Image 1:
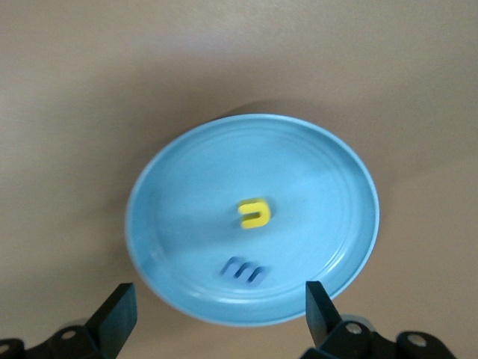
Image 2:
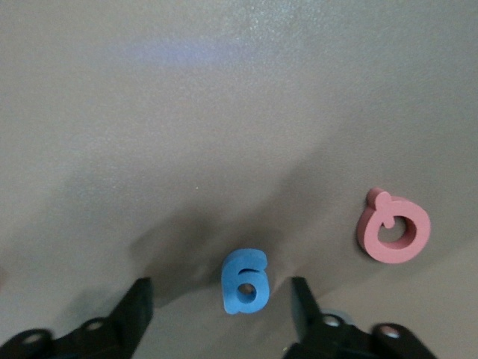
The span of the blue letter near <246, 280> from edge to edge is 0.023 m.
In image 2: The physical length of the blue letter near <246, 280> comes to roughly 0.034 m.
